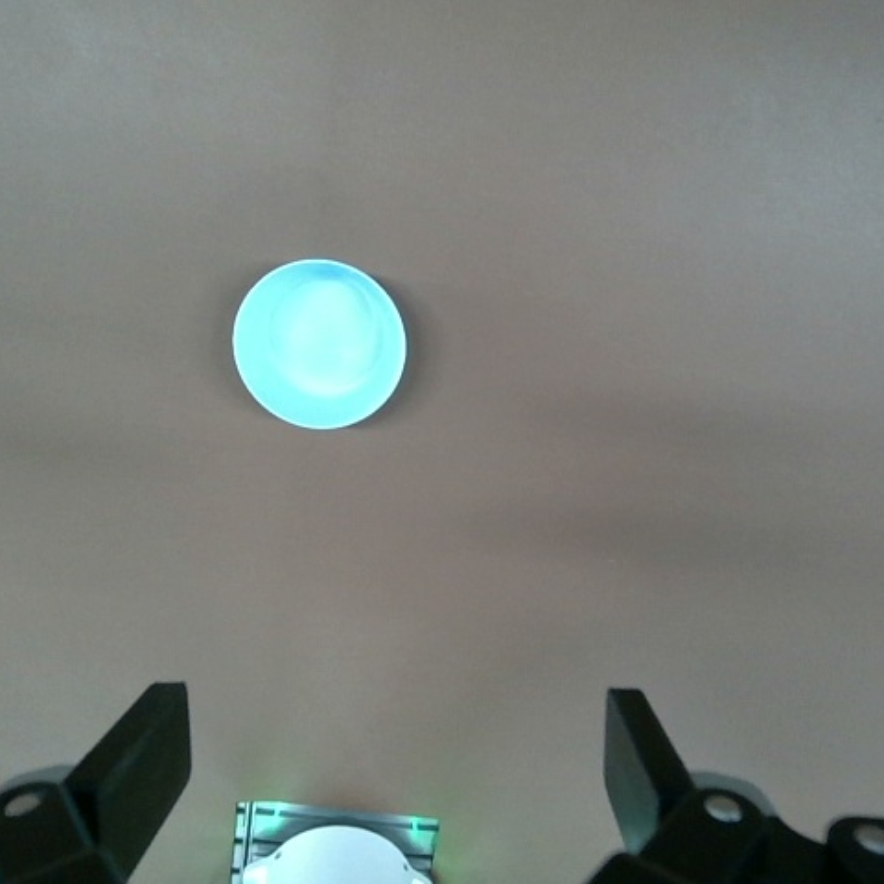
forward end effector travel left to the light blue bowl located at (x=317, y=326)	39cm
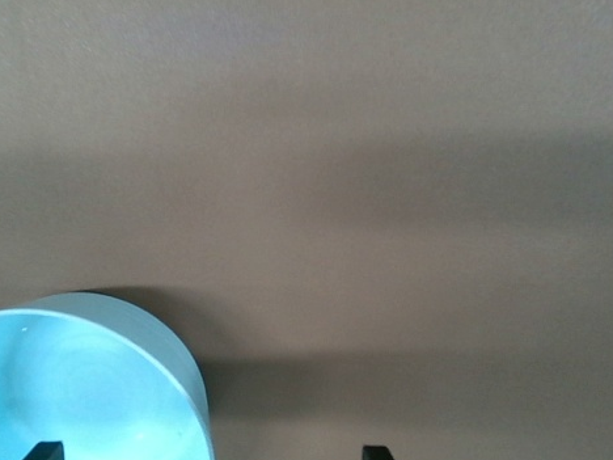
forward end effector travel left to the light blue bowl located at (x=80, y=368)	6cm
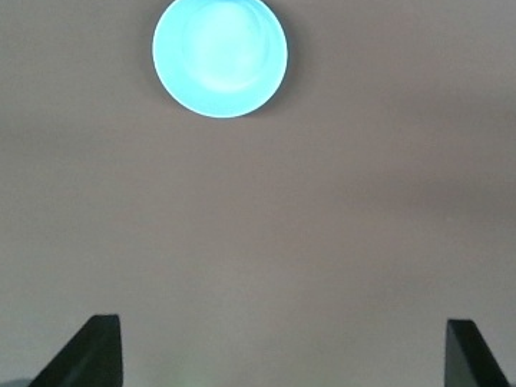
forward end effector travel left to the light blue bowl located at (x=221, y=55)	39cm
